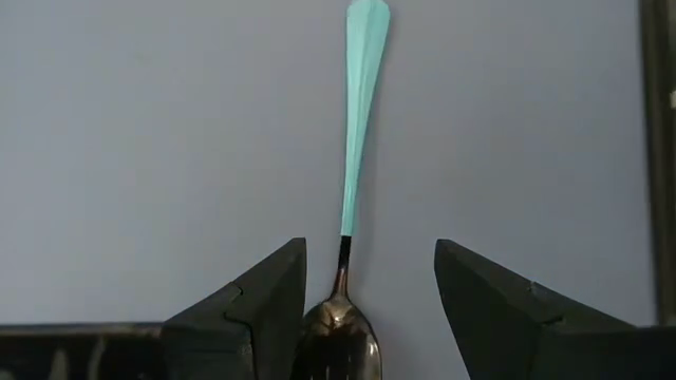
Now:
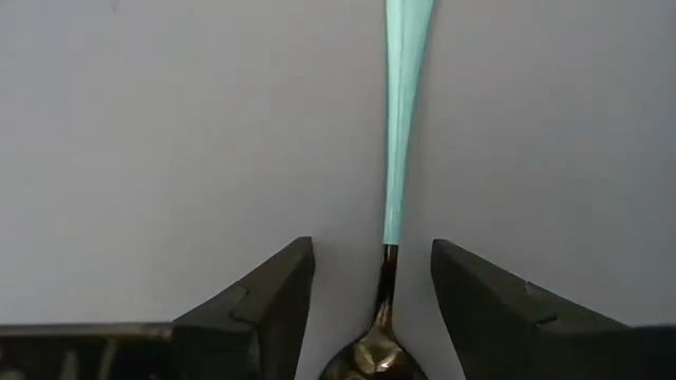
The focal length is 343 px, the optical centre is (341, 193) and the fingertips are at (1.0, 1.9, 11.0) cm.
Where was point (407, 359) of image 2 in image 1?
[358, 314]
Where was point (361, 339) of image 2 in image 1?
[326, 300]
